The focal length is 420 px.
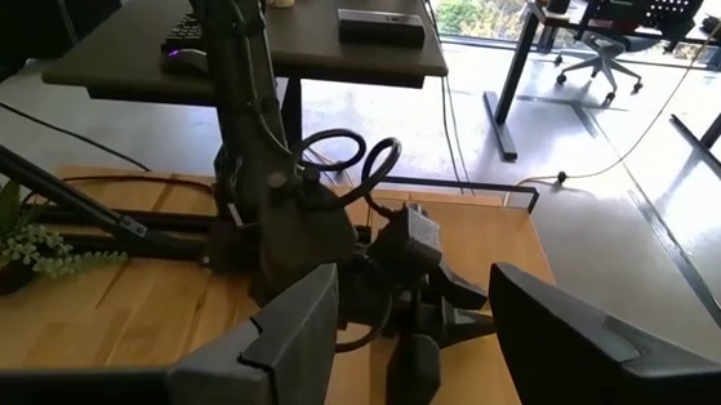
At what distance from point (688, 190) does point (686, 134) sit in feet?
2.28

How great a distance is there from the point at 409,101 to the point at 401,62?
6.469ft

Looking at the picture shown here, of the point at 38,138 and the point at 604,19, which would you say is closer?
the point at 604,19

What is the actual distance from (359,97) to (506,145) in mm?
974

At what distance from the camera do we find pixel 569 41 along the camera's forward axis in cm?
326.5

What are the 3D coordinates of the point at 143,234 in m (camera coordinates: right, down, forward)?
(-0.290, 0.043, 0.572)

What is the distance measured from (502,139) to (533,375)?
2531 mm

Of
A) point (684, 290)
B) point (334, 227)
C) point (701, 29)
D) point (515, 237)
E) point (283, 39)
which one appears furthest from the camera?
point (701, 29)

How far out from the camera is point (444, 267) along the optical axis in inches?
14.10

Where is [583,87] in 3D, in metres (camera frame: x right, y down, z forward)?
(1.701, -0.880, 3.092)

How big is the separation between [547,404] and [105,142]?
98.03 inches

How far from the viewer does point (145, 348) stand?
0.50 m

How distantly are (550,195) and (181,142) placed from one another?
6.366 feet

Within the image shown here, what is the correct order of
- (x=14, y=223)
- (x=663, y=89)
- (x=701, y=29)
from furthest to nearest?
(x=663, y=89)
(x=701, y=29)
(x=14, y=223)

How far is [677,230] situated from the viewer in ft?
6.56

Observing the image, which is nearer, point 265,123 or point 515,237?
point 265,123

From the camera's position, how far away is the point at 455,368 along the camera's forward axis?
1.436ft

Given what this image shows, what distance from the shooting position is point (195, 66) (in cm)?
86.9

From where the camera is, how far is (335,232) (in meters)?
0.29

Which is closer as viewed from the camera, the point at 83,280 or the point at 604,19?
the point at 83,280

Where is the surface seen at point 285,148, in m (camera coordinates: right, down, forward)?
(-0.063, -0.045, 0.360)

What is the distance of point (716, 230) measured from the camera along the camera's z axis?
2.02 m

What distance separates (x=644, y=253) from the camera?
6.128 feet
